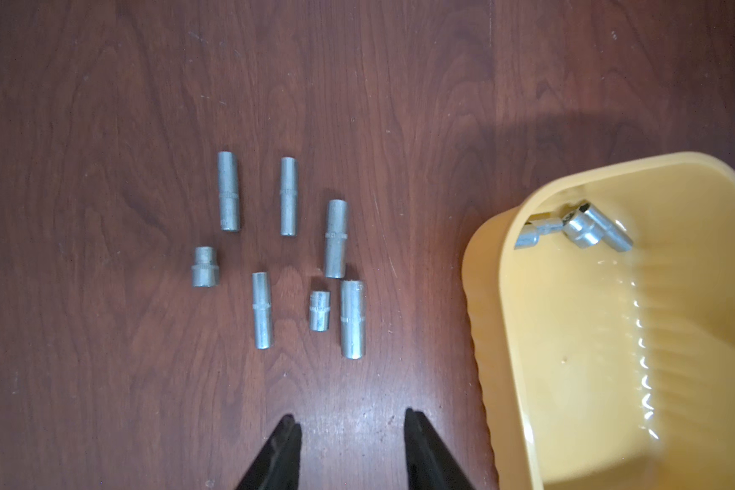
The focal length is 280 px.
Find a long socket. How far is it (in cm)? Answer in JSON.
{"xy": [261, 294], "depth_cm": 18.4}
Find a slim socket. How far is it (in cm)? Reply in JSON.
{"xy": [228, 164], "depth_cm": 17.9}
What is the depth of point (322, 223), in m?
0.198
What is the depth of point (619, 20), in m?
0.227
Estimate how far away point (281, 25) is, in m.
0.192
